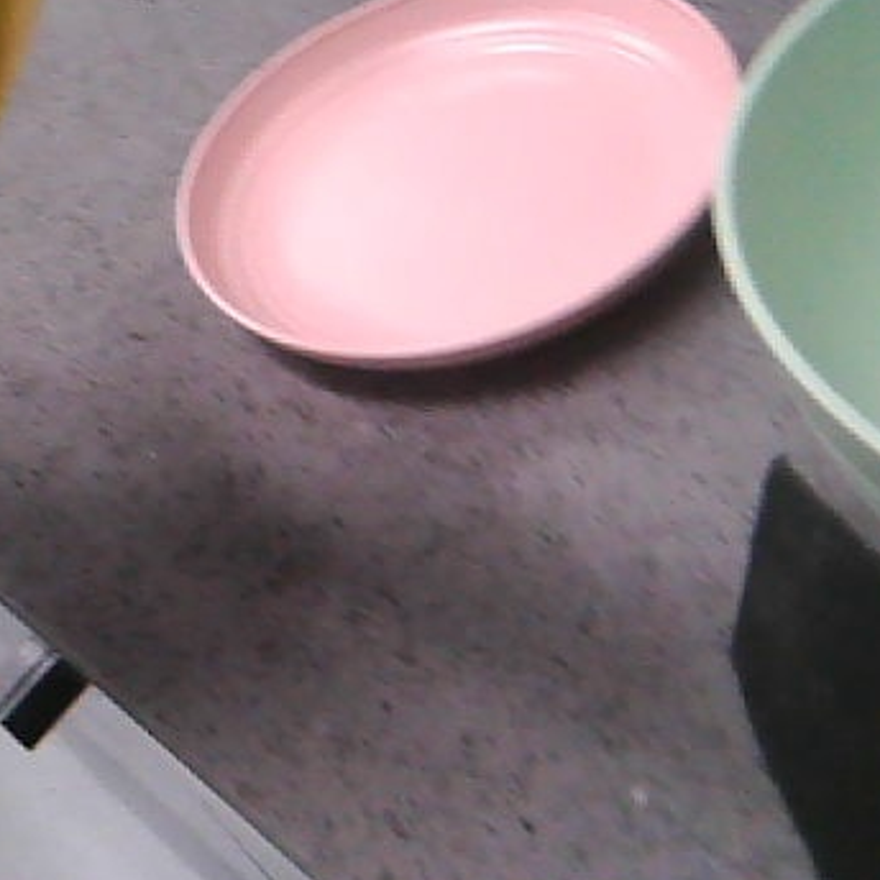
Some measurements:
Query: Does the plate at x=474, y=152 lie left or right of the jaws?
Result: Right.
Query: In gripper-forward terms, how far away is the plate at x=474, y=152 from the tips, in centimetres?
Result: Roughly 34.8 cm.
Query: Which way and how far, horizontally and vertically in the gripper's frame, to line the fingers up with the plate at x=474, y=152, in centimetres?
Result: Right: 6.0 cm; down: 5.0 cm.
